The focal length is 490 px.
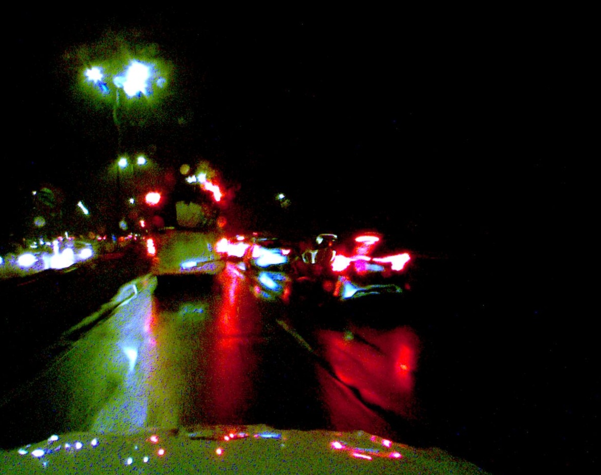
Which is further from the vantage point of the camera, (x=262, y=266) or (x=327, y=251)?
(x=262, y=266)

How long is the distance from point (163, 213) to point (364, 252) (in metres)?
7.09

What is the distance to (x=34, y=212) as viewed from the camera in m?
11.6

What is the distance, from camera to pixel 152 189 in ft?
47.8

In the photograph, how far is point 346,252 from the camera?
999 cm

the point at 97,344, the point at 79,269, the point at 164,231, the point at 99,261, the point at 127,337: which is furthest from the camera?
the point at 99,261

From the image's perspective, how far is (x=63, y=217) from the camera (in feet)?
38.9

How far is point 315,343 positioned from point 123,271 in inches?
561

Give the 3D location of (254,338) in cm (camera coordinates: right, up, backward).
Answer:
(-67, -149, -738)

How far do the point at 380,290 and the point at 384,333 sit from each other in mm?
2106

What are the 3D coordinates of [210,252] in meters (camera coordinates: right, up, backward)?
(-2.73, -0.47, -14.93)

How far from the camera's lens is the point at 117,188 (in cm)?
2538

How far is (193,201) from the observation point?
48.6 ft

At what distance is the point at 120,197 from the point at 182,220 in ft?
40.2

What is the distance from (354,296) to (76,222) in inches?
284

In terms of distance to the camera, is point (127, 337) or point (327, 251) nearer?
point (127, 337)

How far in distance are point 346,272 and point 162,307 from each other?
274 inches

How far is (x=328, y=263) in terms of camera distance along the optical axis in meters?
9.98

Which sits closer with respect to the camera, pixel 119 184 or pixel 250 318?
pixel 250 318

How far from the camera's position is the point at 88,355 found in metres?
6.14

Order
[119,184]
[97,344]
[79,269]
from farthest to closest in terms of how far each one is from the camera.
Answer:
[119,184] → [79,269] → [97,344]

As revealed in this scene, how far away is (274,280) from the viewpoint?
851 inches

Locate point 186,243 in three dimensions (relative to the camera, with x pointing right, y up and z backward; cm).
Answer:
(-343, -18, -1477)
